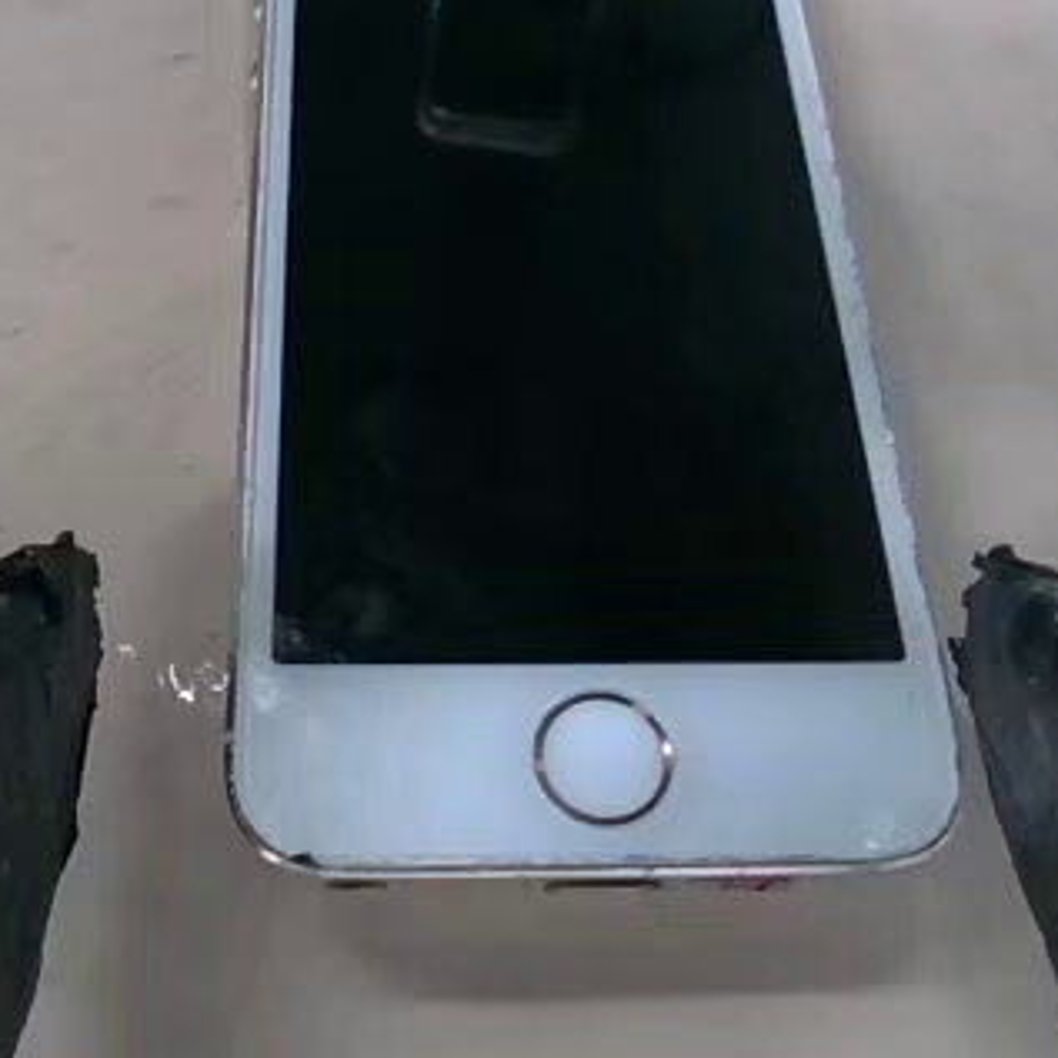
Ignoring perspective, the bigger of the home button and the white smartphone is the white smartphone.
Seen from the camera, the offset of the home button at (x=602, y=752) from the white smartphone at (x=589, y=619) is 0.0 cm right, 1.0 cm down and 0.4 cm back.
